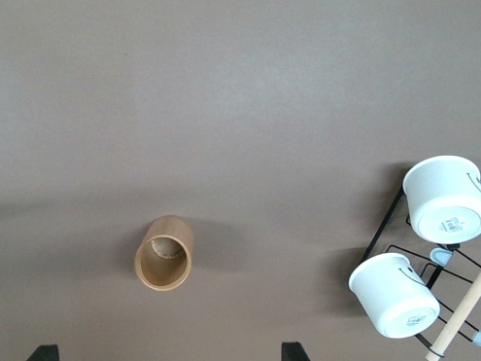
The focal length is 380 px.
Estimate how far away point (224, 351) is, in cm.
68.9
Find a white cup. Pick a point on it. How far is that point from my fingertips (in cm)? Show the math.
Where the fingertips would meet: at (173, 348), depth ≈ 16.4 cm
White cup: at (401, 307), depth ≈ 48.1 cm
Ahead = object depth - fingertip depth = 48.1 - 16.4 = 31.7 cm
Right of the fingertips ≈ 27.4 cm
Down from the fingertips ≈ 6.4 cm
Distance = √(ahead² + right² + down²) = √(31.7² + 27.4² + 6.4²) = 42.4 cm
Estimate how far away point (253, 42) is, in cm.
56.8
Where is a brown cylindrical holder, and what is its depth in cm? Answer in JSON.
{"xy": [166, 249], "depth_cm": 64.3}
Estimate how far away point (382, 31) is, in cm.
56.0
